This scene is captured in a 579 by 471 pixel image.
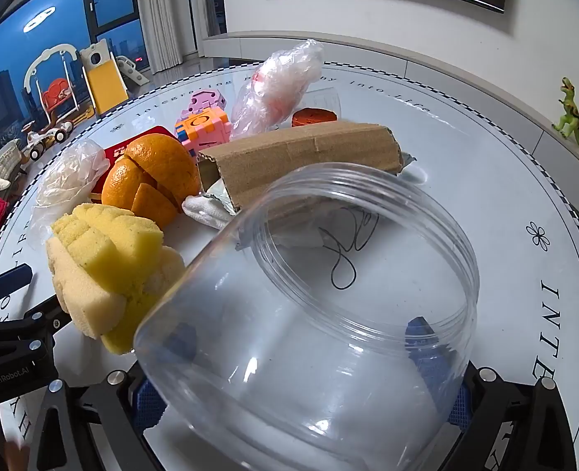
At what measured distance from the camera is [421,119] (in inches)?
9.61

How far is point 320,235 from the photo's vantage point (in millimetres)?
135

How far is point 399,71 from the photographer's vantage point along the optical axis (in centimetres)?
87.9

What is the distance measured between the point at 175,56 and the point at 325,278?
145.93 inches

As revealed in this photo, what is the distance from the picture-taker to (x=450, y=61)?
33.08 inches

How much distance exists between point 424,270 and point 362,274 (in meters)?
0.036

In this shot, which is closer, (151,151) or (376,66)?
(151,151)

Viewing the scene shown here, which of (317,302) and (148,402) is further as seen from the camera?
(317,302)

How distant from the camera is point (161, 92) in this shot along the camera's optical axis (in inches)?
14.41

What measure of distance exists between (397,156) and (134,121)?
0.351 metres

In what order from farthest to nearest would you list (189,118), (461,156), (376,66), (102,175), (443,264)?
(376,66) > (461,156) > (189,118) > (102,175) > (443,264)

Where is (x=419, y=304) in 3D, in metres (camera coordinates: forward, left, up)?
(0.109, -0.063, -0.033)

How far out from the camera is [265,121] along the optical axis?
0.542 feet

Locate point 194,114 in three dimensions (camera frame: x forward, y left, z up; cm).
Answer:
(17.8, 7.6, 9.8)

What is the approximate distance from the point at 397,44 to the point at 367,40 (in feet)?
0.532

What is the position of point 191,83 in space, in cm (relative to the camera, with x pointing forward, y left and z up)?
(37.3, 17.7, 27.3)

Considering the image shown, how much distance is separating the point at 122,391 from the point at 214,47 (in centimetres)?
244.8

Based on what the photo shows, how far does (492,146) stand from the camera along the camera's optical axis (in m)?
0.220

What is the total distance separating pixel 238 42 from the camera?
1477 mm

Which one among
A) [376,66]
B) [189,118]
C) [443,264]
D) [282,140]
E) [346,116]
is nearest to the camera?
[282,140]

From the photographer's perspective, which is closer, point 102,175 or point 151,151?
point 151,151

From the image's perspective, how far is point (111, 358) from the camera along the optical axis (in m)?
0.098

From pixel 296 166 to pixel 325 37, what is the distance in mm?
1458
